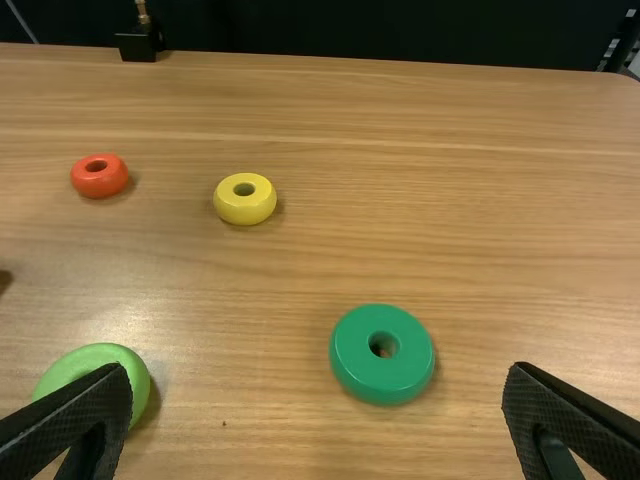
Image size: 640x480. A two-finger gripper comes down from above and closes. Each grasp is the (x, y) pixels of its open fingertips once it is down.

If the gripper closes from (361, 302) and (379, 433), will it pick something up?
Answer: Yes

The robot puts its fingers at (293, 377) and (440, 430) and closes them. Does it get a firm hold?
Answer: No

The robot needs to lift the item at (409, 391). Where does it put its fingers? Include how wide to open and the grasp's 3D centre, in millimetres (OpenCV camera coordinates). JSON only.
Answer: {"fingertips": [[313, 335], [448, 386]], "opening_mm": 79, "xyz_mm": [37, 67, 220]}

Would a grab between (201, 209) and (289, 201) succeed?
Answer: Yes

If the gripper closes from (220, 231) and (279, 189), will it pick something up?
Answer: Yes

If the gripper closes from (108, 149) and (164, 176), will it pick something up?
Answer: No

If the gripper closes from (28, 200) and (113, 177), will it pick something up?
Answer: No

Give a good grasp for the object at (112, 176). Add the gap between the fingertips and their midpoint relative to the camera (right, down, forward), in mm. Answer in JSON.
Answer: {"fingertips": [[60, 194], [141, 170]], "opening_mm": 65, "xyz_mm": [-178, -50, 325]}

